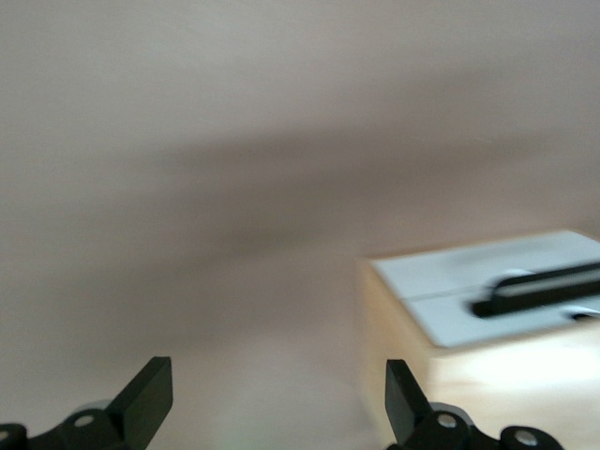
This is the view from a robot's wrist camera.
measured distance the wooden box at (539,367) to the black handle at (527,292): 7.5 cm
